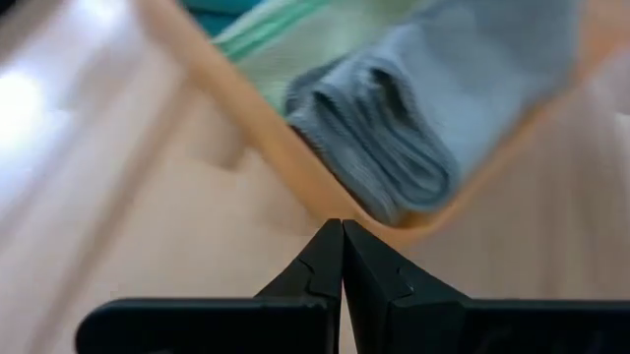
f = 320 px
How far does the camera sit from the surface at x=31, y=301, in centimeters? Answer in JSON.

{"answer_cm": 13.9}

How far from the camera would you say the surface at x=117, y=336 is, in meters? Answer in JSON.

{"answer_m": 0.034}

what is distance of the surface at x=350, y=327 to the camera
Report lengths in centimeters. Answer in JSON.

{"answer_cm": 14.6}

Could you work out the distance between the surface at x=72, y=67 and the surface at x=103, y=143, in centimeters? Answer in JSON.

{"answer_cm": 6.3}

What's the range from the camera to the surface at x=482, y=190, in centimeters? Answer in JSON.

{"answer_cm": 18.2}

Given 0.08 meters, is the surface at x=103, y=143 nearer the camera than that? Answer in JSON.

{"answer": false}

